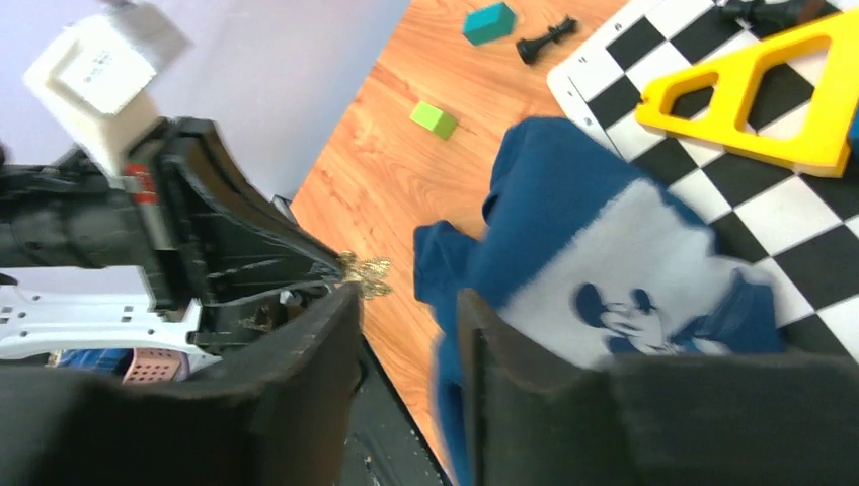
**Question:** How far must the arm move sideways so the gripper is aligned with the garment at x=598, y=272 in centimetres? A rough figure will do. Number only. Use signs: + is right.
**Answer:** +12

